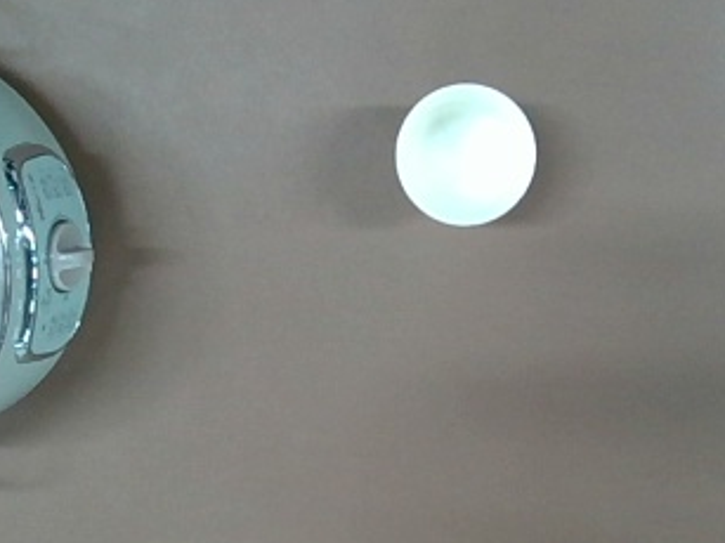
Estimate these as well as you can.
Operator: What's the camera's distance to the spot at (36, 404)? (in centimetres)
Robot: 63.1 centimetres.
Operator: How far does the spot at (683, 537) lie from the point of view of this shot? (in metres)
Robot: 0.616 metres.
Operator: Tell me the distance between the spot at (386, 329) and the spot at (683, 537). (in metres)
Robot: 0.254 metres.
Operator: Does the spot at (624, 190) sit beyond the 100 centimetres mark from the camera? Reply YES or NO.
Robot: NO.
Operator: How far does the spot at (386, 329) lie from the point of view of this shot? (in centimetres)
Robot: 60.9 centimetres.
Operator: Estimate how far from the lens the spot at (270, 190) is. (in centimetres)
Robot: 60.0 centimetres.
